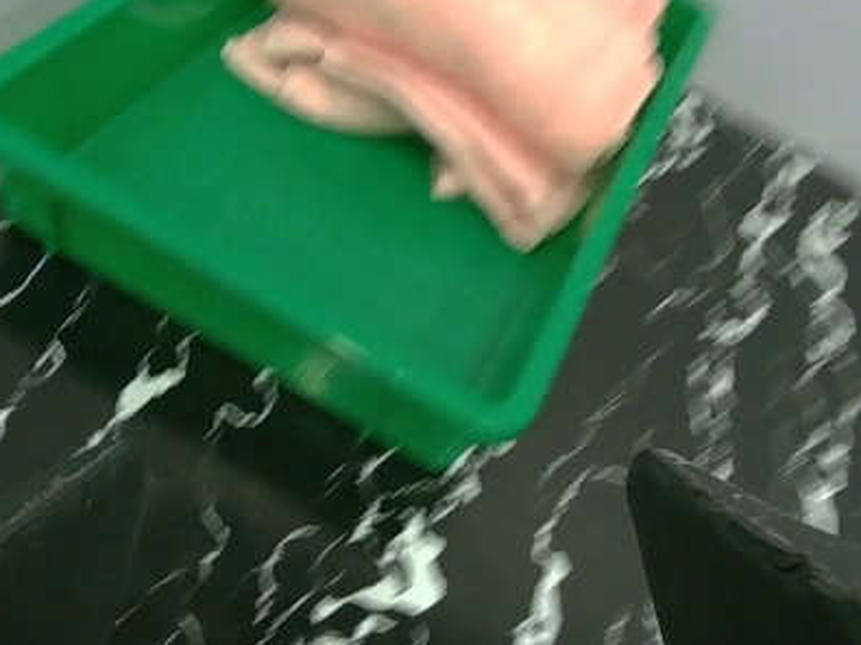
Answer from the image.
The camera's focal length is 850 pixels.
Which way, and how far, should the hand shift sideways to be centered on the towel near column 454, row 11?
2.7 cm to the right.
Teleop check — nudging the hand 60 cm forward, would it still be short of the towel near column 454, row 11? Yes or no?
No.
